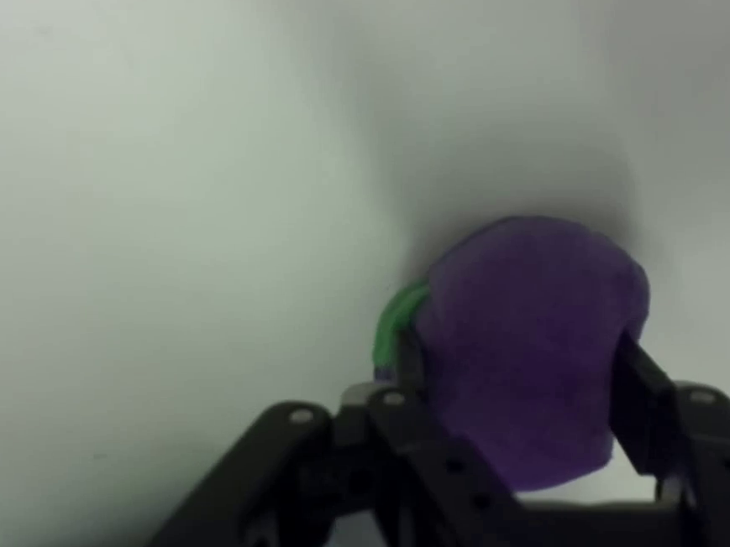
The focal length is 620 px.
> Which sits further from the lens, the surface at 317,144 or the purple plushy at pixel 536,336?
the surface at 317,144
> How far away does the surface at 162,316 sit from the point where this was shot? Round it. Don't use digits.
twenty centimetres
> which is nearer, the surface at 711,500 or the surface at 46,531
the surface at 711,500
> So how far away from us is the surface at 491,280 in this picture? Round it. Don't use digits.
sixteen centimetres
> depth from camera for the surface at 669,190
Round it. Don't use digits.
eighteen centimetres
